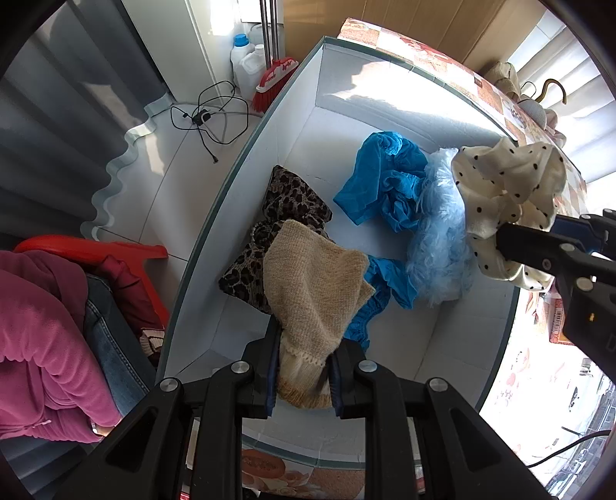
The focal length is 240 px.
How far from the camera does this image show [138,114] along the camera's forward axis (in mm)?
671

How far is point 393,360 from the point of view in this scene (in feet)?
0.655

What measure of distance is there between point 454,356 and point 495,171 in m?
0.153

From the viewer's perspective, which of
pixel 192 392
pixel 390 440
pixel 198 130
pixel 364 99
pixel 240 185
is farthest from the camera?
pixel 198 130

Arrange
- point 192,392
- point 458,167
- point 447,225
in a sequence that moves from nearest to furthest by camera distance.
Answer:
1. point 192,392
2. point 458,167
3. point 447,225

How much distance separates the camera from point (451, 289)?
0.175 metres

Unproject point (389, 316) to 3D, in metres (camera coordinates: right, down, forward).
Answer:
(0.080, 0.049, 0.204)

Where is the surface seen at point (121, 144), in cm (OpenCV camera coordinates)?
(-75.1, -49.1, 67.6)

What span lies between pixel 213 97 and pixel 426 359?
1078 millimetres

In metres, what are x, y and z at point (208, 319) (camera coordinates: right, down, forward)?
(-0.069, 0.042, 0.160)

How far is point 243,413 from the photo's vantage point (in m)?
0.066

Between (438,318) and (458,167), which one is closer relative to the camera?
(458,167)

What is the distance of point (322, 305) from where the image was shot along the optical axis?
0.093 m

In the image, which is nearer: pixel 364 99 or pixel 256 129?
pixel 256 129

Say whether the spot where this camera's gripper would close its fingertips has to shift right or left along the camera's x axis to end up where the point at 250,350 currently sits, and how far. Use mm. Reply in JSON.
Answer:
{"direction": "left", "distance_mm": 21}

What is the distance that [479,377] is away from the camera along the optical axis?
119mm

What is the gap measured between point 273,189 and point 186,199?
0.727 m

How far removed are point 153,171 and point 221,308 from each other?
906mm

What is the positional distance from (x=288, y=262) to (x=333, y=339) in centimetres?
3.6

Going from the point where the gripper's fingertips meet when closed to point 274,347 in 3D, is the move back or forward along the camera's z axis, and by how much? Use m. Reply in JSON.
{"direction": "back", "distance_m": 0.044}

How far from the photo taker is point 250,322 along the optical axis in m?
0.198

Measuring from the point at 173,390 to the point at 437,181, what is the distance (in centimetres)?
20.5

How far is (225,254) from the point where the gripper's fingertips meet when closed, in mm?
68

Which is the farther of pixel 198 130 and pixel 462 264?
pixel 198 130

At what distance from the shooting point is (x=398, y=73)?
0.143 m

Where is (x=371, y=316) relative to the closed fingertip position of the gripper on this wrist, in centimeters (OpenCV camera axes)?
(6.0, 1.2, 6.5)

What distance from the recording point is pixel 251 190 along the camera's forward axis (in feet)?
0.508
